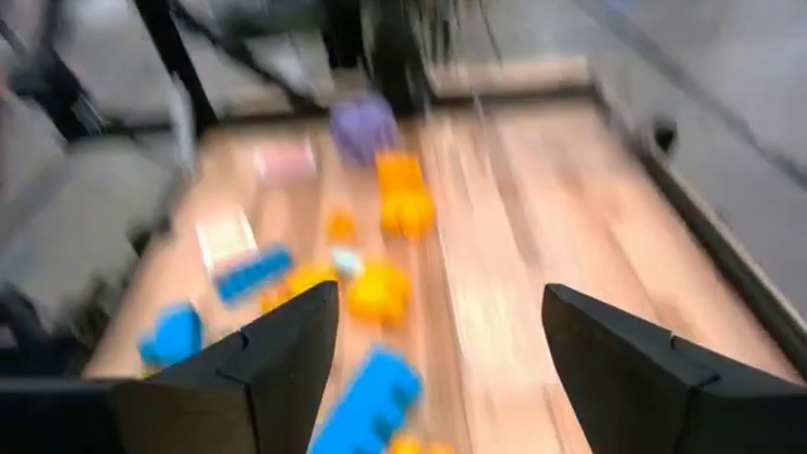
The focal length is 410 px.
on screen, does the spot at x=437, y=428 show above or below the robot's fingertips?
below
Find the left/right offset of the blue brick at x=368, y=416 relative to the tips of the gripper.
1.6 inches to the left
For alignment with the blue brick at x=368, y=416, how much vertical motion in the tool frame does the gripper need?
8.9 inches down
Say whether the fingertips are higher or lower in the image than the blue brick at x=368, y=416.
higher
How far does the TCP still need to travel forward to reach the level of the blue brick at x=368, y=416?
about 7.3 inches
